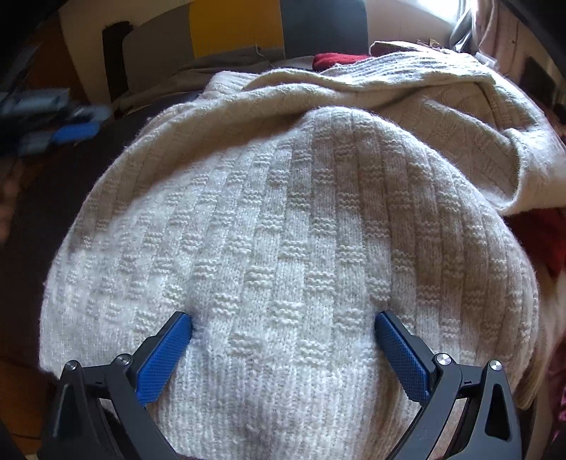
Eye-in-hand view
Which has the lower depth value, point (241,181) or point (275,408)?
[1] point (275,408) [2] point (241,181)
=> 1
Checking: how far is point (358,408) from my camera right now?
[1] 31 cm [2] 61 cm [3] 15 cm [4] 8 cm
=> 4
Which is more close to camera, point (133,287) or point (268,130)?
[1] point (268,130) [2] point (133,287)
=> 2
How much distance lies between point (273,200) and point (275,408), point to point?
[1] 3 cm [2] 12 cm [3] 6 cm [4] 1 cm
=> 2
